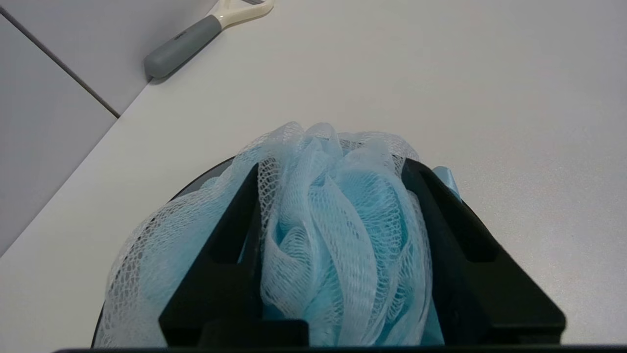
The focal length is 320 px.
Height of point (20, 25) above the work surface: 9.4 centimetres.
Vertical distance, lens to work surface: 20.0 centimetres.
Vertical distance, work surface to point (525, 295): 12.5 centimetres.
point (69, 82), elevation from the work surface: 5.0 centimetres.
